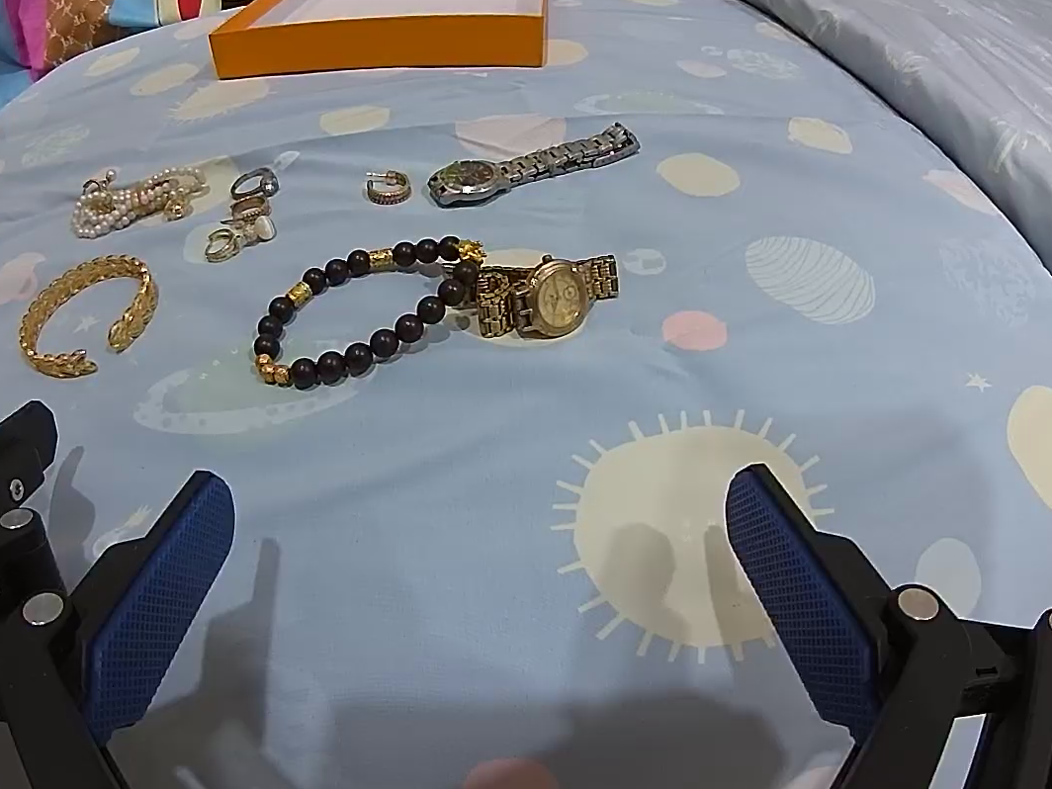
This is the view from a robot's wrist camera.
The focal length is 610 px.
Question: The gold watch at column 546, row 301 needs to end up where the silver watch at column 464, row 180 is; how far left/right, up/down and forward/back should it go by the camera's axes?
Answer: left by 0.025 m, up by 0.047 m and forward by 0.057 m

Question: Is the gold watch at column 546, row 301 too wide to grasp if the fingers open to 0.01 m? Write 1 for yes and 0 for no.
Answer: 1

